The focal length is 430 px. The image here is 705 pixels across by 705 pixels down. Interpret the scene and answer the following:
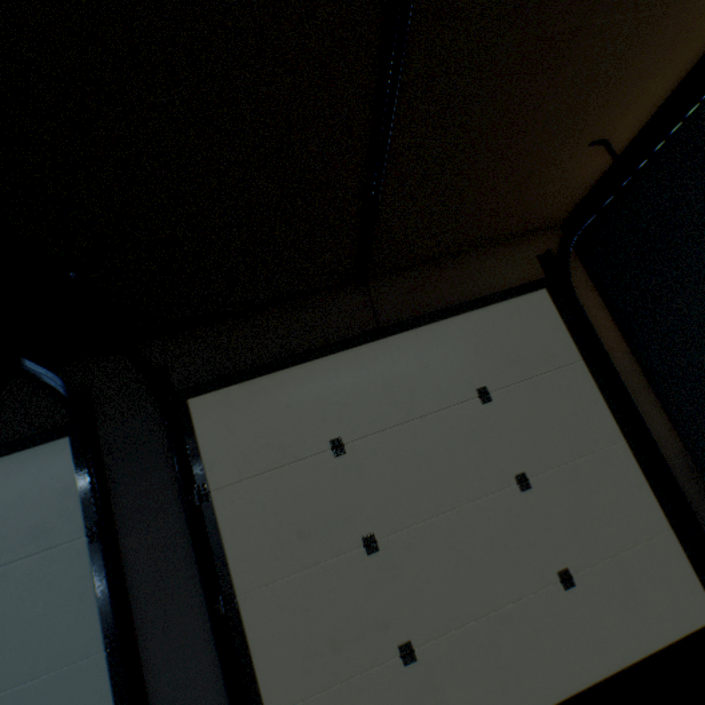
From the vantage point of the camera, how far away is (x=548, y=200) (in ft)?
8.30

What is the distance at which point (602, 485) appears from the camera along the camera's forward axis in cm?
231

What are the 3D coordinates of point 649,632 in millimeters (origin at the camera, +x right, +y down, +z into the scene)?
(1519, 1430, 2078)

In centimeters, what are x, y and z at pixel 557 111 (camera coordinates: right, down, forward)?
(88, -103, 182)

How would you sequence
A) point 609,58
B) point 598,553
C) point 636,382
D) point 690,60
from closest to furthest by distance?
point 609,58 < point 690,60 < point 598,553 < point 636,382

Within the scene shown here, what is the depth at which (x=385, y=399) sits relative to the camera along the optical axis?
7.93 ft

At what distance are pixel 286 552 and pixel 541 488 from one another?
1.40 metres

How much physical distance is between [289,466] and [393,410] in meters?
0.64

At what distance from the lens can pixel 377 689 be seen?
6.40 feet

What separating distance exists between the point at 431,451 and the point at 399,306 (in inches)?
35.5

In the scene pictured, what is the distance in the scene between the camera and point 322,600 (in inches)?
81.3

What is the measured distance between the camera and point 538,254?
9.28 feet

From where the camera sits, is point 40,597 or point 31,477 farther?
point 31,477

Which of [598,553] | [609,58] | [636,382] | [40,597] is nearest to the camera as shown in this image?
[609,58]

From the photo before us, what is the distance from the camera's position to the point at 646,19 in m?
1.53

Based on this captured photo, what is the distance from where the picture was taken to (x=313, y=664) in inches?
77.7

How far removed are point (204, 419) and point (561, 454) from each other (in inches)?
78.4

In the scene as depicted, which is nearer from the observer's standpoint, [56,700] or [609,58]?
[609,58]

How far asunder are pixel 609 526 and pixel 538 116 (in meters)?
2.09

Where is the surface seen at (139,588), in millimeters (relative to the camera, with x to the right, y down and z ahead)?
(-1018, 1137, 2071)

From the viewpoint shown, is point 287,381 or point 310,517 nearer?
point 310,517

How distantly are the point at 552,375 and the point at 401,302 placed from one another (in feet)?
3.32

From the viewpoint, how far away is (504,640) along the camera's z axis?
204cm
